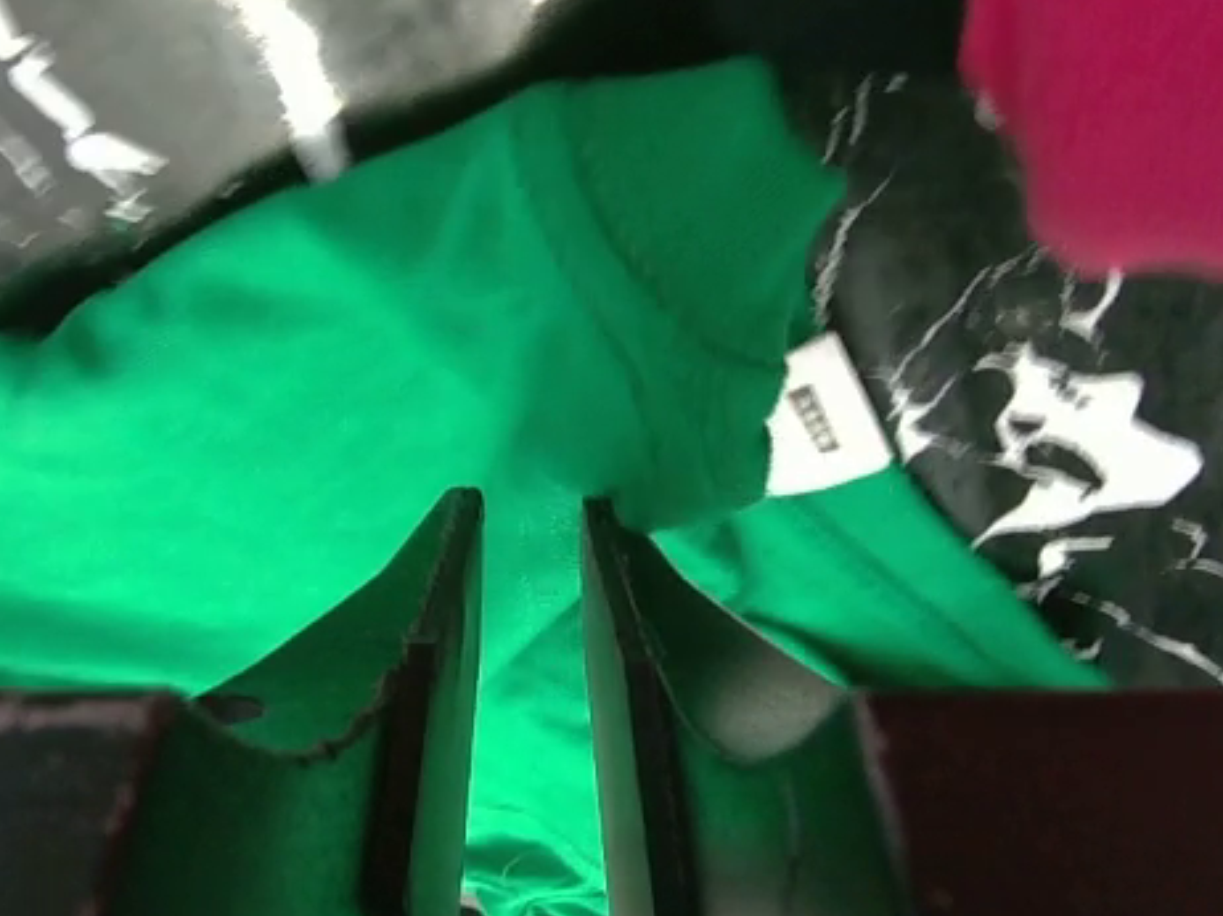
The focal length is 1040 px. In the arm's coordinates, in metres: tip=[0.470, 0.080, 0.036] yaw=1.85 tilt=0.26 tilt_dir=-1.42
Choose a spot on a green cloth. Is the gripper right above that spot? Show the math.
Green cloth: at (543, 308)
Spot straight below the gripper: (550, 446)
Offset right in the image ≈ 0.000 m
Offset up in the image ≈ 0.028 m
Image right, in the arm's axes = (cos(yaw), sin(yaw)) = (cos(1.85), sin(1.85)) = (-0.276, 0.961)
Image up, in the arm's axes = (-sin(yaw), cos(yaw)) = (-0.961, -0.276)
Move = offset right · image right + offset up · image up = 0.000 · (-0.276, 0.961) + 0.028 · (-0.961, -0.276) = (-0.027, -0.008) m
Target = tip + move = (0.470, 0.080) + (-0.027, -0.008) = (0.443, 0.072) m
Length of the move = √((-0.027)² + (-0.008)²) = 0.028 m
Lined up (within 0.02 m)? 0.028 ≥ 0.02, so no
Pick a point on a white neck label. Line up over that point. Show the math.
White neck label: at (827, 435)
Spot straight below the gripper: (550, 446)
Offset right in the image ≈ 0.040 m
Offset up in the image ≈ 0.004 m
Image right, in the arm's axes = (cos(yaw), sin(yaw)) = (cos(1.85), sin(1.85)) = (-0.276, 0.961)
Image up, in the arm's axes = (-sin(yaw), cos(yaw)) = (-0.961, -0.276)
Move = offset right · image right + offset up · image up = 0.040 · (-0.276, 0.961) + 0.004 · (-0.961, -0.276) = (-0.015, 0.037) m
Target = tip + move = (0.470, 0.080) + (-0.015, 0.037) = (0.455, 0.117) m
Length of the move = √((-0.015)² + 0.037²) = 0.040 m
Lined up before moving (within 0.02 m)? 0.040 ≥ 0.02, so no
